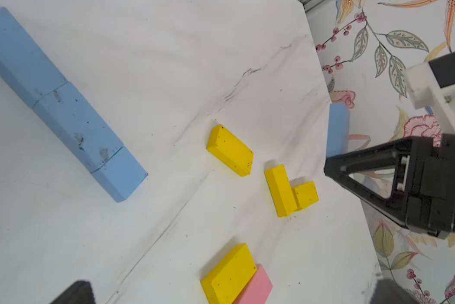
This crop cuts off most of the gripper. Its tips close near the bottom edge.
The blue block at x=338, y=128 sits 30.3 cm from the camera.
The arm's lateral step to align the jaws with the blue block at x=338, y=128 is 10.8 cm right.
